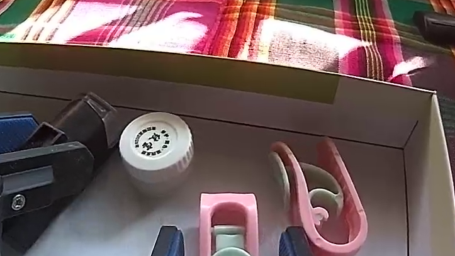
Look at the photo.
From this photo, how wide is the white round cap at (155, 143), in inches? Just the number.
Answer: 1.0
